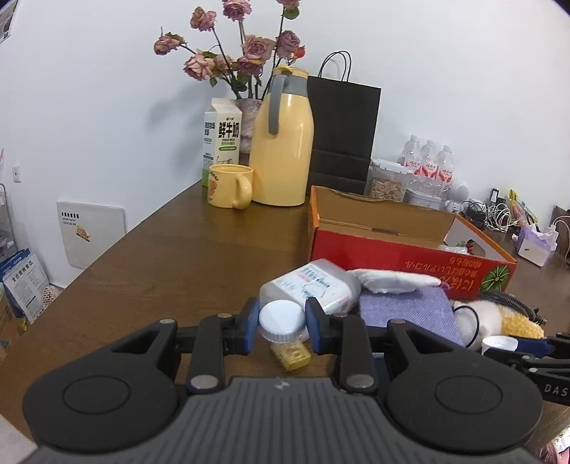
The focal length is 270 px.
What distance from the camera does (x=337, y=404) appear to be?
0.167ft

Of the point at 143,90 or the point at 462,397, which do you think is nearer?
the point at 462,397

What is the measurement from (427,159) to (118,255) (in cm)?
86.2

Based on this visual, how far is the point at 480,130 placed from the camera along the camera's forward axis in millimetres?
700

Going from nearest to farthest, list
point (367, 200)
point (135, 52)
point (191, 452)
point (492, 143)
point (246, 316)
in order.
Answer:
point (191, 452), point (246, 316), point (367, 200), point (135, 52), point (492, 143)

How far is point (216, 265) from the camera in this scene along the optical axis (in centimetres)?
34.4

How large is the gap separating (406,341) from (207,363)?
0.210 ft

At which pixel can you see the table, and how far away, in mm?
(171,264), 328 mm

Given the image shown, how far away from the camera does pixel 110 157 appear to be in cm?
81.3

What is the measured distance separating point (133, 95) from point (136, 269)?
755 mm

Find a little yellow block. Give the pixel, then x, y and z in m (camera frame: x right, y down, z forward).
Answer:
(290,353), at (0.006, 0.096, 0.207)

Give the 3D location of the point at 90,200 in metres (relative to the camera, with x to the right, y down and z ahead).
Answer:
(-0.797, -0.158, 0.882)

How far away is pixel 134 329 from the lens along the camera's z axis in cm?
21.6

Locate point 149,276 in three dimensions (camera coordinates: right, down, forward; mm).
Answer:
(-164, 47, 295)

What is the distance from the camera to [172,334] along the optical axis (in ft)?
0.28

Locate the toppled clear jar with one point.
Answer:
[314, 286]

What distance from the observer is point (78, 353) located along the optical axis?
16.9cm

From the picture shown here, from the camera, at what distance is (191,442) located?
38mm

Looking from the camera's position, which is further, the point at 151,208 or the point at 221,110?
the point at 151,208

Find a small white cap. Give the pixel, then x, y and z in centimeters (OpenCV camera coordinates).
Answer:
(282, 318), at (0.0, 4.1, 13.2)

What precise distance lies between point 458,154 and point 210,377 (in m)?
0.99
